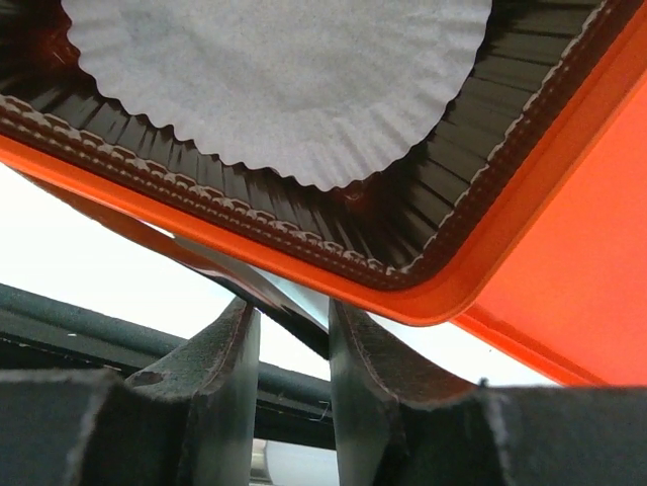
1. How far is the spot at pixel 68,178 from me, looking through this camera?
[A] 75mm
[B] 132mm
A
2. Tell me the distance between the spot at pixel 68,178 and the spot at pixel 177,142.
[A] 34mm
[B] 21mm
A
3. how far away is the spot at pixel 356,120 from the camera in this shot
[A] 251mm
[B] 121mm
B
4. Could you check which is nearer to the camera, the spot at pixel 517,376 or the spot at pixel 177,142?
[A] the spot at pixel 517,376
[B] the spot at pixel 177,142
B
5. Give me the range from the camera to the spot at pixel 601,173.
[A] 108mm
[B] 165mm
B
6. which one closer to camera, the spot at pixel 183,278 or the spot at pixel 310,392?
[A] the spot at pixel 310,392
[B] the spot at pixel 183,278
B
